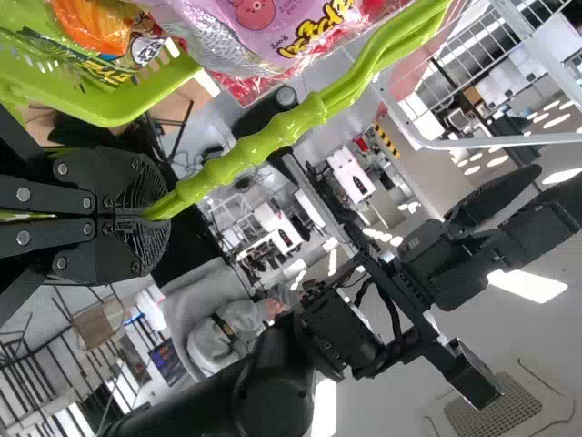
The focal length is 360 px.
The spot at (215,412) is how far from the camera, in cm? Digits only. 32.2
